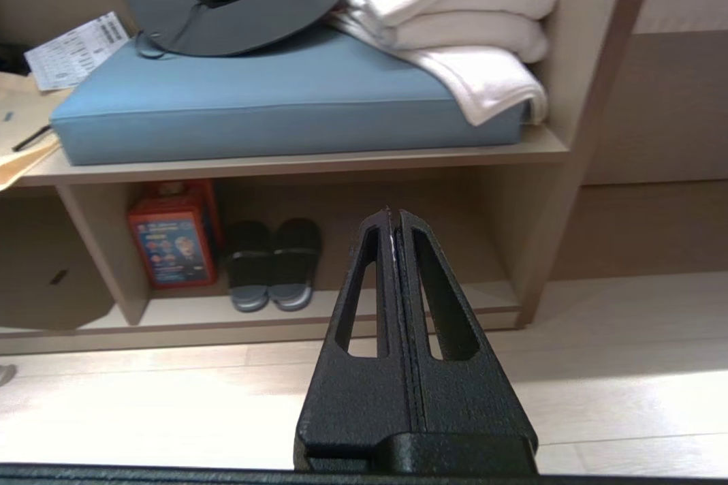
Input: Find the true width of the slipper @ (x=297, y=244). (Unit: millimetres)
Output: Around 97 mm
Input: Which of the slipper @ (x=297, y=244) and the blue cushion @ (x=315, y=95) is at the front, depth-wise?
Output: The blue cushion
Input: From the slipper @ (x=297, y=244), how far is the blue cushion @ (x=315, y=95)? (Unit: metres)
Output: Around 0.429 m
